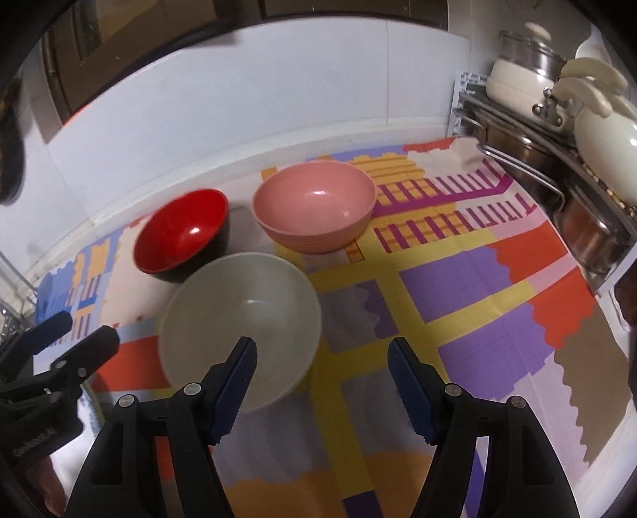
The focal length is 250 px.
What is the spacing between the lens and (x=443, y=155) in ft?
1.206

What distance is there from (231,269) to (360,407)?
0.156 meters

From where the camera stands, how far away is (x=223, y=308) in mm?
210

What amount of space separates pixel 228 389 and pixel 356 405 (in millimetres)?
130

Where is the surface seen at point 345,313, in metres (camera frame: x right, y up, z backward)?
(0.021, -0.035, -0.221)

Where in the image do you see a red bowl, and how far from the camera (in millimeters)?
(181, 235), 266 millimeters

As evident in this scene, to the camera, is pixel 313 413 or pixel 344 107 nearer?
pixel 313 413

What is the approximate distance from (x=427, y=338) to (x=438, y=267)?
8.1 centimetres

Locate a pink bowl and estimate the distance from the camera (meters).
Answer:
(314, 203), 0.287 meters

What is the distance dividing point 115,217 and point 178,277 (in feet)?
0.925

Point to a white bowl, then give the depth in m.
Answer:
(238,318), 0.215 m

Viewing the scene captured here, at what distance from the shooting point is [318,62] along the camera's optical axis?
0.842 feet

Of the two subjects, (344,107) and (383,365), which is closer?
(383,365)

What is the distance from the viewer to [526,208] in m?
0.277

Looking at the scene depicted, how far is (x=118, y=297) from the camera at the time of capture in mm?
258

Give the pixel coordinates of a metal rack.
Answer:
(541,136)

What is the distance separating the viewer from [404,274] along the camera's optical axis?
0.239m

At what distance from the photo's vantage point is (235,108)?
0.284 m

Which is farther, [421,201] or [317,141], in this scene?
[317,141]

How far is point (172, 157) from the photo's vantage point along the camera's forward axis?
0.305 m

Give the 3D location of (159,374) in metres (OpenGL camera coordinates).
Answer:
(-0.166, -0.102, -0.195)
